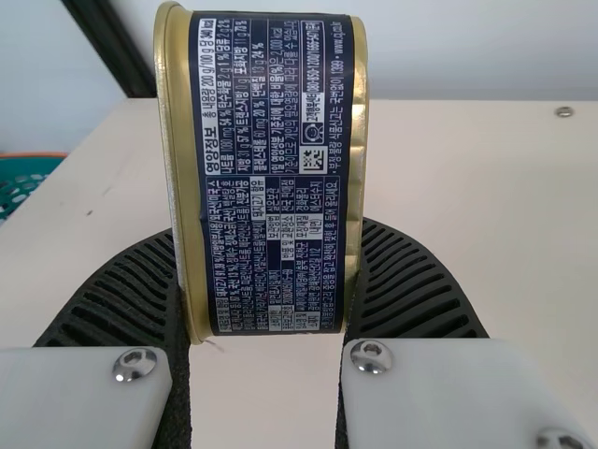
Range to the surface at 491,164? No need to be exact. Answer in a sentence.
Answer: It's 34 centimeters away.
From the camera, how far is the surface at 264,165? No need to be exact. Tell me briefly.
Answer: Roughly 8 centimeters.
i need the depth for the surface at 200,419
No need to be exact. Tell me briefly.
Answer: About 26 centimeters from the camera.
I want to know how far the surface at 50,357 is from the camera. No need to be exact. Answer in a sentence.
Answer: It's roughly 6 centimeters from the lens.
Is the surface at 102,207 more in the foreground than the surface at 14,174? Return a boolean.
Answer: true
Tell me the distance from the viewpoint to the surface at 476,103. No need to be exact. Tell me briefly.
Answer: Maybe 39 centimeters.
